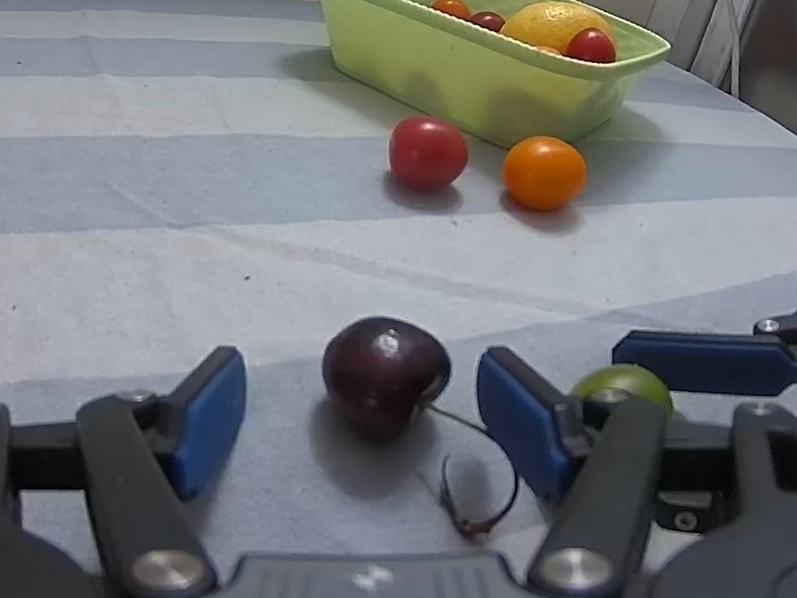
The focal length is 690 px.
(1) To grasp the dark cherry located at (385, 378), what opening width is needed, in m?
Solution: To grasp the dark cherry located at (385, 378), the gripper must open about 0.026 m.
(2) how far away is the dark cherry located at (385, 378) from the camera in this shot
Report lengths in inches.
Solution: In camera coordinates, the dark cherry located at (385, 378) has a depth of 5.8 in.
